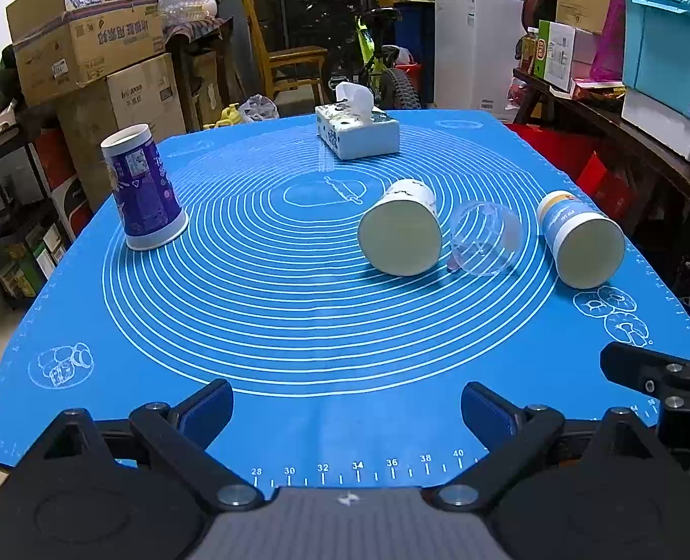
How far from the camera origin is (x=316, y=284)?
12.43 inches

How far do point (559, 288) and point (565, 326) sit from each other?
45 millimetres

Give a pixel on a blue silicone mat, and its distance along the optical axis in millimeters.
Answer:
(273, 293), 310 millimeters

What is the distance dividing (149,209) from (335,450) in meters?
0.31

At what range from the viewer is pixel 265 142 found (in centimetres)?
59.8

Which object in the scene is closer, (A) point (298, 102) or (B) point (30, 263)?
(B) point (30, 263)

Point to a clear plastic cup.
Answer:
[486,240]

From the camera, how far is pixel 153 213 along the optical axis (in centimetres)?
36.0

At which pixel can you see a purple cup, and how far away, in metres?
[144,189], 0.344 metres

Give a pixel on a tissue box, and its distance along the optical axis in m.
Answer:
(357, 131), 0.483 m

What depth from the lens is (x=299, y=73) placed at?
7.657ft

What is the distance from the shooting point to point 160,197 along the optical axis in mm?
360

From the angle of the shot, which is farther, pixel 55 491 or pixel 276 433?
pixel 276 433

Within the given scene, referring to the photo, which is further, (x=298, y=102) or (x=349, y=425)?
(x=298, y=102)

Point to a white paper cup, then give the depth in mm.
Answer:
(402,235), 295 mm

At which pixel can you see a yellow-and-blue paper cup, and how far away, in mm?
[579,240], 264 mm

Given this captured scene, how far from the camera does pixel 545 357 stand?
0.788 ft

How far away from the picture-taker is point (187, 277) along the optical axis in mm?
335

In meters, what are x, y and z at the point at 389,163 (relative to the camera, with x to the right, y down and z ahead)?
(0.059, -0.159, 0.495)

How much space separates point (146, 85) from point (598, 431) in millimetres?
1305

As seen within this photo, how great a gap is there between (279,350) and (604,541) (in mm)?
243

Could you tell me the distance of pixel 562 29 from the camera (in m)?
0.80

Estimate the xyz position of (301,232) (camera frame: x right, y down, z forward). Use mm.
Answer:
(-43, -48, 378)
